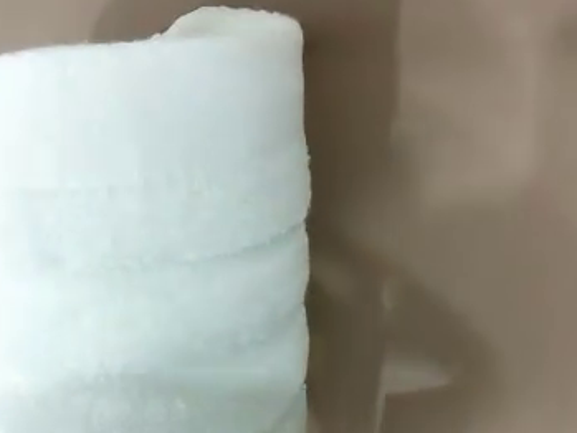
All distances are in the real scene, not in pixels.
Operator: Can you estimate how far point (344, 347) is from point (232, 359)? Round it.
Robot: 6 centimetres
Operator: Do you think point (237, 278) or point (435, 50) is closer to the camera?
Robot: Point (237, 278)
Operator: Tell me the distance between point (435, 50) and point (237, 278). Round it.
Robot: 7 centimetres
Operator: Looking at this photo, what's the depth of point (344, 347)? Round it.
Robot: 16 centimetres
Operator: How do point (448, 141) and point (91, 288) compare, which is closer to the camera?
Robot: Point (91, 288)
